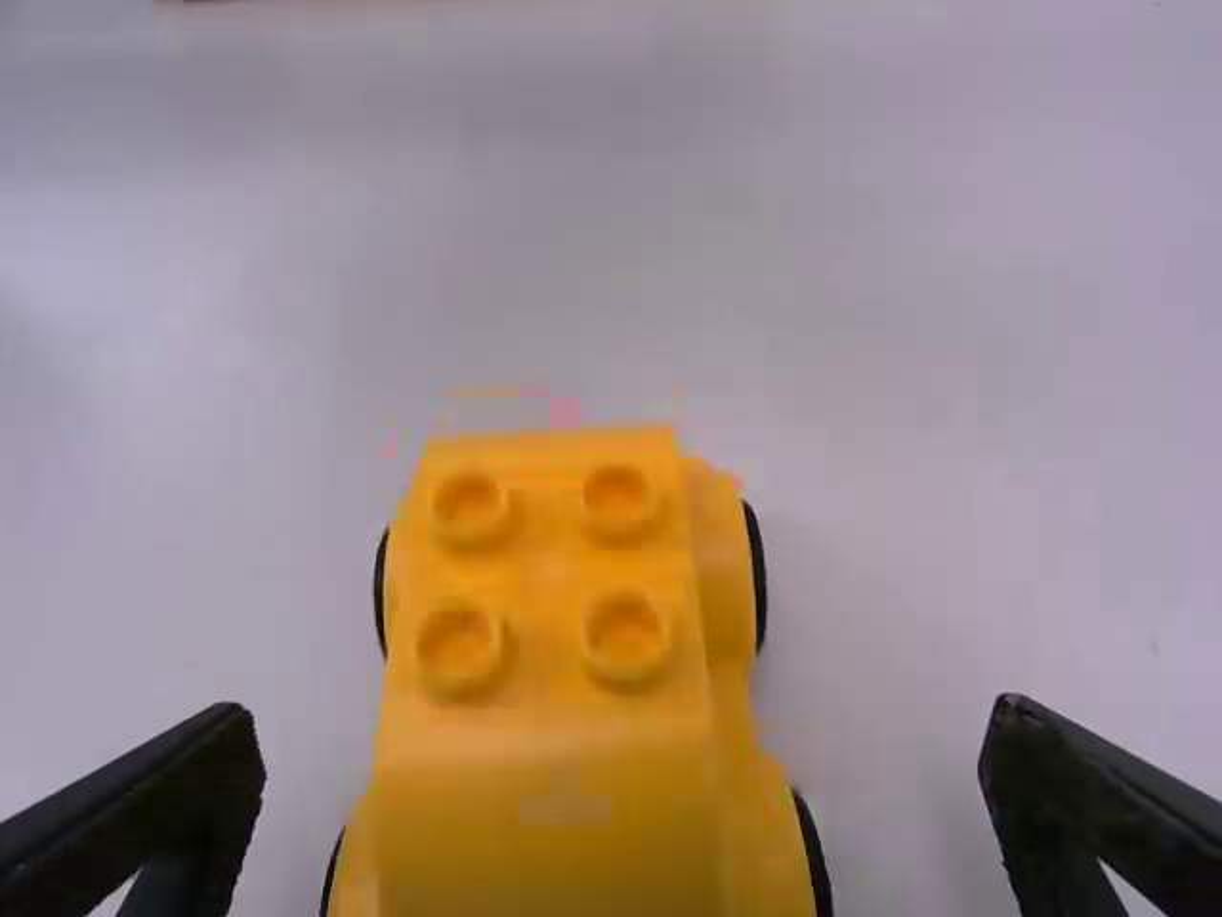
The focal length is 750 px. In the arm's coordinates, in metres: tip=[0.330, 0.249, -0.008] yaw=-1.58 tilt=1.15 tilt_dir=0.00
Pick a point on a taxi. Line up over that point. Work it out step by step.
Taxi: pixel (556, 709)
Going straight down, the gripper lands at: (618, 741)
Offset right in the picture: about -0.006 m
Offset up in the picture: about -0.004 m
Picture right, in the arm's axes = (cos(yaw), sin(yaw)) = (cos(-1.58), sin(-1.58)) = (-0.009, -1.000)
Picture up, in the arm's axes = (-sin(yaw), cos(yaw)) = (1.000, -0.009)
Move = offset right * picture right + offset up * picture up = -0.006 * (-0.009, -1.000) + (-0.004) * (1.000, -0.009) = (-0.004, 0.006) m
Target = tip + move = (0.330, 0.249) + (-0.004, 0.006) = (0.326, 0.255) m
Length of the move = sqrt((-0.004)^2 + 0.006^2) = 0.007 m
Lined up already (within 0.02 m)? 0.007 < 0.02, so yes
